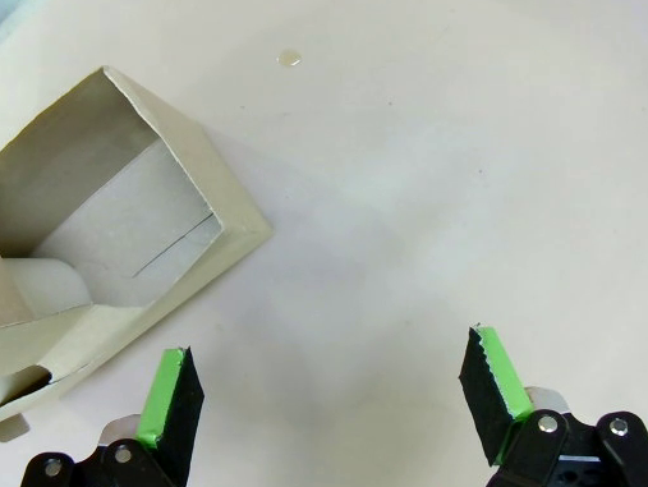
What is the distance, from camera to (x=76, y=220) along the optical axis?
0.258 m

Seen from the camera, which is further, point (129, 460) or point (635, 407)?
point (635, 407)

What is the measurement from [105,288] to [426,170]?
0.196 metres

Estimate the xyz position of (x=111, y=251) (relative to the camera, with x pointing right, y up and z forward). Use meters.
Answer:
(-0.125, -0.005, 0.255)

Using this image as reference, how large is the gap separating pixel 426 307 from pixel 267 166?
113 mm

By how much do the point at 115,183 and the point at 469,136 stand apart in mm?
205

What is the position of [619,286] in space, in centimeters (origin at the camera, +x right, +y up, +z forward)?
(16.6, -2.5, 22.4)

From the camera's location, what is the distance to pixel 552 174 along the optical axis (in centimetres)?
23.0

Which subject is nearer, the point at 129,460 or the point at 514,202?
the point at 129,460

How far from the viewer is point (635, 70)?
0.740 feet

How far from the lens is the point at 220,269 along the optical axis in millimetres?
231

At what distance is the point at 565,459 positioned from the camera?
8.3 centimetres

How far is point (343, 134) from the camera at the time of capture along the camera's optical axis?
24.3 centimetres

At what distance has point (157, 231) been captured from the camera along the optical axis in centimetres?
25.3

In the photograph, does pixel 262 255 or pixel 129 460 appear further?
pixel 262 255

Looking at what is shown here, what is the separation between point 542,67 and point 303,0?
14.5 cm

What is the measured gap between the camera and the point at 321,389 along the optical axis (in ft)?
0.787

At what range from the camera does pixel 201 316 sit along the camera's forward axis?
248 millimetres

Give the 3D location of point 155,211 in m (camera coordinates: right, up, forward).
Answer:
(-0.096, 0.018, 0.253)

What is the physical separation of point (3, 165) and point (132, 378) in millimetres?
144

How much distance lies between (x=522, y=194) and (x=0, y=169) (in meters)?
0.258
